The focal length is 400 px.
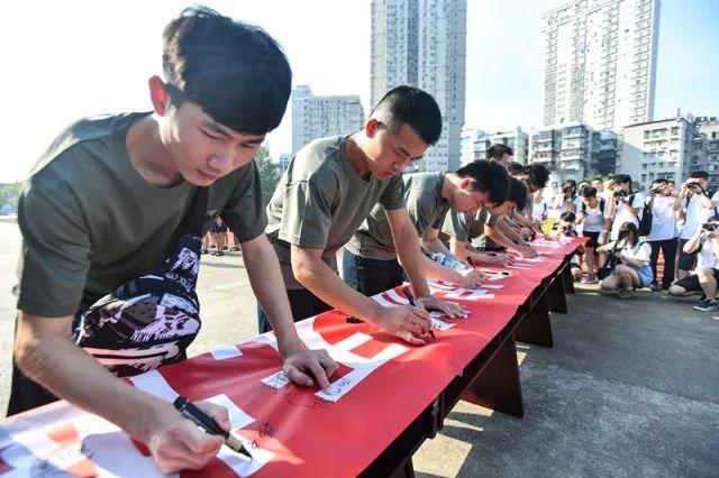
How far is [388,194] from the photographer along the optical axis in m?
1.79

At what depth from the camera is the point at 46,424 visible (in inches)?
28.8

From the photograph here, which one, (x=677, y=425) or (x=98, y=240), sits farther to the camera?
(x=677, y=425)

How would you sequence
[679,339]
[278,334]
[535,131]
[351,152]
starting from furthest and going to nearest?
[535,131] > [679,339] > [351,152] > [278,334]

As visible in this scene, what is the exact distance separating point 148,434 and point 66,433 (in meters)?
0.23

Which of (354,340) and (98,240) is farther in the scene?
(354,340)

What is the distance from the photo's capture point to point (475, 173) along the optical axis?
2.42 m

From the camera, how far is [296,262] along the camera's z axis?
135cm

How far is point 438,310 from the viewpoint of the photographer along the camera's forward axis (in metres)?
1.59

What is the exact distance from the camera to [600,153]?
169ft

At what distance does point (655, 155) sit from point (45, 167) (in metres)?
57.3

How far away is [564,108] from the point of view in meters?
60.5

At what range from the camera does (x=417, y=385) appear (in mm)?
955

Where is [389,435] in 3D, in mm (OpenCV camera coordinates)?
(57, 377, 756)

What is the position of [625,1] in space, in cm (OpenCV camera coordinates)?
(3366, -3010, 5006)

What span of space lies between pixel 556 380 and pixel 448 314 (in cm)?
143

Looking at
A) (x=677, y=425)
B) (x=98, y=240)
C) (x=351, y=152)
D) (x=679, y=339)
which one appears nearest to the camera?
(x=98, y=240)

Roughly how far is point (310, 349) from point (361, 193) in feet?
2.26

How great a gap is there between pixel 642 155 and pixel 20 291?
57789 millimetres

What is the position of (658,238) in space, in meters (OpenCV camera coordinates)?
(4.35, -0.01, 5.75)

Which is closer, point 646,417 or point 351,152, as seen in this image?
point 351,152

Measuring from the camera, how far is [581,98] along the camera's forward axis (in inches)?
2279

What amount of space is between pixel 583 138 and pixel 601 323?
53742 millimetres
